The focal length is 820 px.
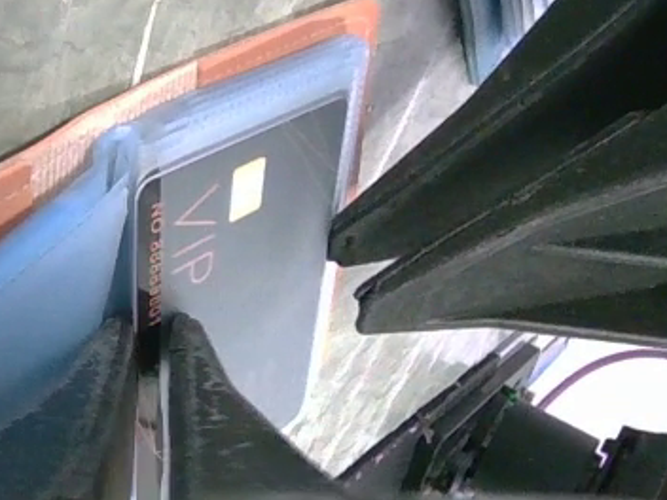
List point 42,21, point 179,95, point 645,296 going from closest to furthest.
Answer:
point 42,21 < point 179,95 < point 645,296

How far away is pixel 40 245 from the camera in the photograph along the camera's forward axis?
114 millimetres

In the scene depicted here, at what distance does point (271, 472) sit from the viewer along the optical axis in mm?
79

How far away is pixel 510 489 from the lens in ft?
1.549

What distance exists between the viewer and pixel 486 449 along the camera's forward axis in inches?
18.95

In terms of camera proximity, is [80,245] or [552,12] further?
[552,12]

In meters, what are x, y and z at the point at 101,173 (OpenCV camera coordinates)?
(-0.036, -0.012, 0.122)

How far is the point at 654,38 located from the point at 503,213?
0.045 meters

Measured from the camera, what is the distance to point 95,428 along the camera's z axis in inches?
3.47

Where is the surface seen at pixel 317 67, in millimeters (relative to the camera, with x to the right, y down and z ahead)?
(-4, -35, 157)

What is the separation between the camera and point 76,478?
0.074 metres

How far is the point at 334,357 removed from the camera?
0.856 ft

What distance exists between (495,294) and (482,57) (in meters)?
0.105

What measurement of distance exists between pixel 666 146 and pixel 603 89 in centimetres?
2.6

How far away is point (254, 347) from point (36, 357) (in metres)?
0.062

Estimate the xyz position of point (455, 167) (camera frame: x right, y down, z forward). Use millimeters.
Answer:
(24, -17, 172)

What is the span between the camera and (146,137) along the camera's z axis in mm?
125

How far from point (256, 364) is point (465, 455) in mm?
317

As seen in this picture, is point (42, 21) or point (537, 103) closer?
point (42, 21)

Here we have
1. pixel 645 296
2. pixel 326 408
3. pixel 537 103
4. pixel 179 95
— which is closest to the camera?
pixel 179 95

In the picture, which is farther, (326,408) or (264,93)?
(326,408)

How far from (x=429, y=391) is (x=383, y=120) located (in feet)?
0.673

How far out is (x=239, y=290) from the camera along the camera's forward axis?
159 mm
